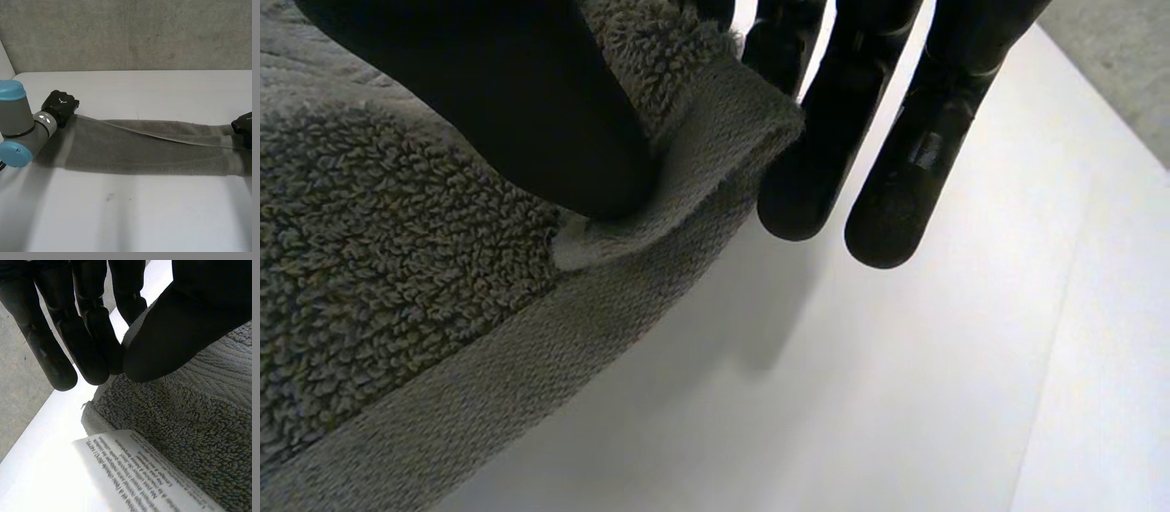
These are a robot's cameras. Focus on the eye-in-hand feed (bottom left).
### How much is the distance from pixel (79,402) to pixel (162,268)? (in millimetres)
Straight line: 373 millimetres.

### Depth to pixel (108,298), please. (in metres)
Somewhere near 0.565 metres.

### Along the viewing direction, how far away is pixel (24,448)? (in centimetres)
41.8 centimetres from the camera.

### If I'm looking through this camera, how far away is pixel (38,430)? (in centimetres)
The depth is 42.6 centimetres.

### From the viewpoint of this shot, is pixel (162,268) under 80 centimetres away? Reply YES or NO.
YES.

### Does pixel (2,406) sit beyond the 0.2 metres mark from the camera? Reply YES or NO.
YES.

